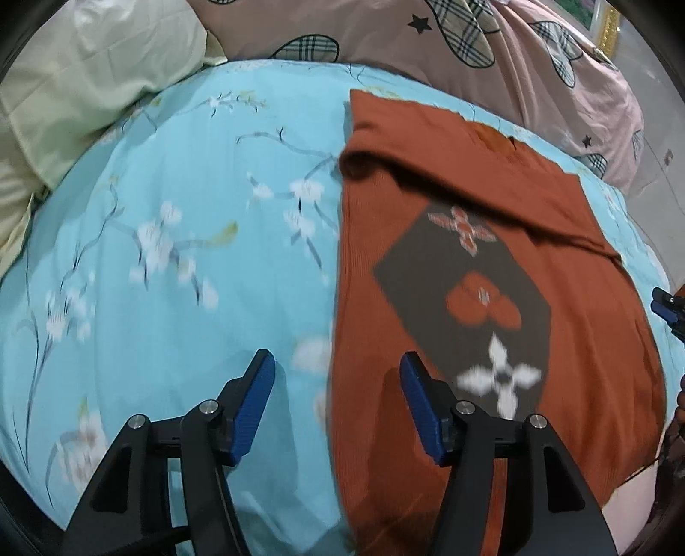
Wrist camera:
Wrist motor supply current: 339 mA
Operator: whats closer to the camera the point at <533, 365> or the point at <415, 190>
Robot: point at <533, 365>
Operator: Which is at a greater distance from the camera, the point at <506, 226> or the light blue flowered sheet at <180, 180>?
Robot: point at <506, 226>
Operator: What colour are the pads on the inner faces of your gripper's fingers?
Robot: Dark blue
Operator: what depth is the orange sweater at <450, 180> at
Answer in cm. Just the number.
Robot: 20.3
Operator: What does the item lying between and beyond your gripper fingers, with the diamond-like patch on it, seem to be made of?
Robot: Ribbed knitted fabric
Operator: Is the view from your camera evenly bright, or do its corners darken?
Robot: The image is darker at the corners, with the middle better lit.
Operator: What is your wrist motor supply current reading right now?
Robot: 339 mA
